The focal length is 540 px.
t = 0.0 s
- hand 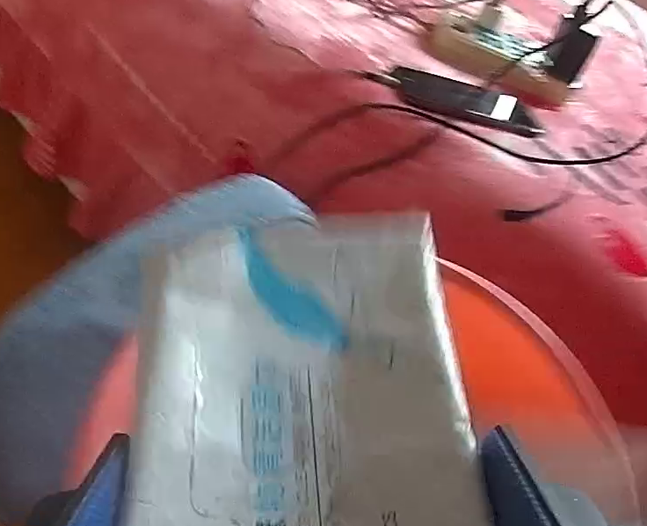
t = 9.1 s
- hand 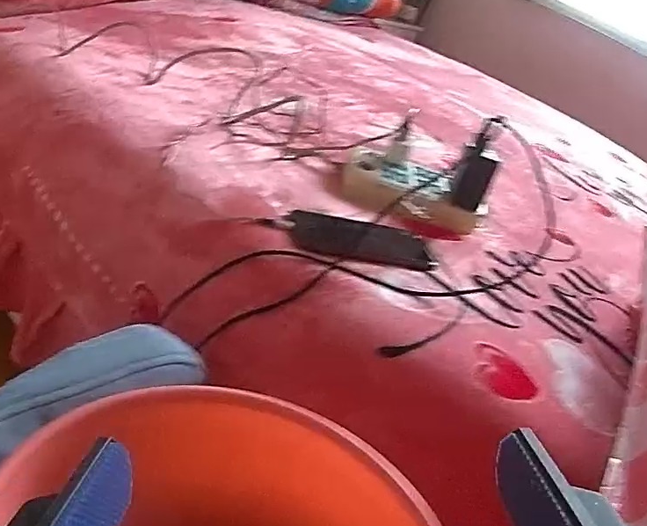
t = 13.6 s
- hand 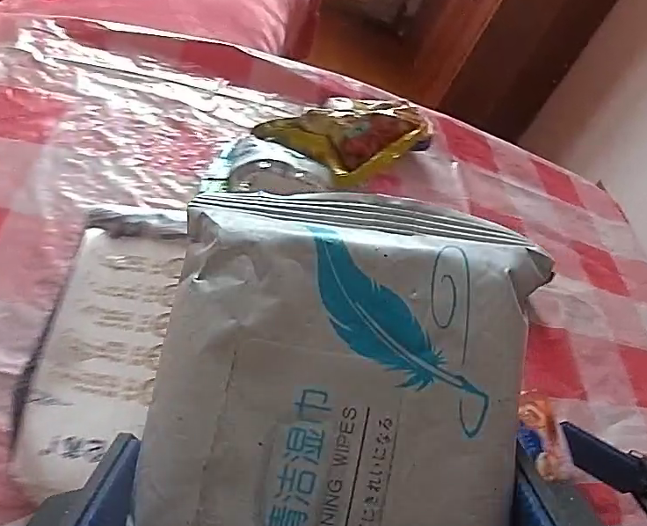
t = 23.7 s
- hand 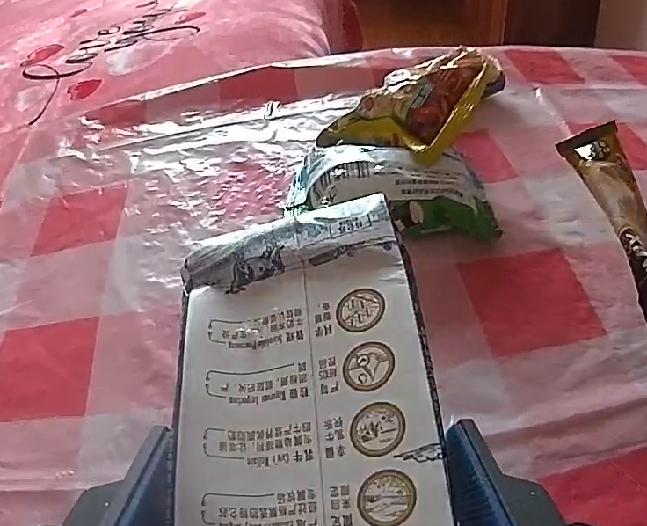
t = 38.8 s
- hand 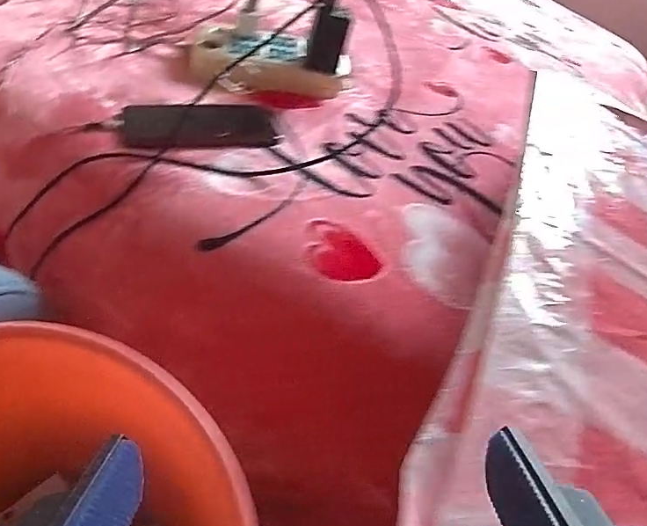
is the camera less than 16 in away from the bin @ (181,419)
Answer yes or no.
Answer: yes
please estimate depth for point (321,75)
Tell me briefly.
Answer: Maybe 21.4 in.
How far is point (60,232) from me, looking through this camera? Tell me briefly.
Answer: About 14.5 in.
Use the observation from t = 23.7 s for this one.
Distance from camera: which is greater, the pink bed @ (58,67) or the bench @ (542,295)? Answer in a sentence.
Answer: My answer is the pink bed.
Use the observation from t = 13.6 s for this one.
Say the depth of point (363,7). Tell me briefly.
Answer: Roughly 94.4 in.
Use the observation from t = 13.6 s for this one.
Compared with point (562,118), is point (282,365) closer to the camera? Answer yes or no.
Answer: yes
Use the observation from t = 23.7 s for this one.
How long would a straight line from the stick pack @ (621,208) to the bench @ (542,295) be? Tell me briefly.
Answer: 2.2 in or so.
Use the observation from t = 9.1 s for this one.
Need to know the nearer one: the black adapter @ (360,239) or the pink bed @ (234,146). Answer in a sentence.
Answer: The closer one is the black adapter.
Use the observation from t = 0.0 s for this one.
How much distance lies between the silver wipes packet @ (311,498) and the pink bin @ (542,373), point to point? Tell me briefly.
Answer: 6.4 in
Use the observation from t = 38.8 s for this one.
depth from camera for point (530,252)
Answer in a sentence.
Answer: I'd say 10.6 in.
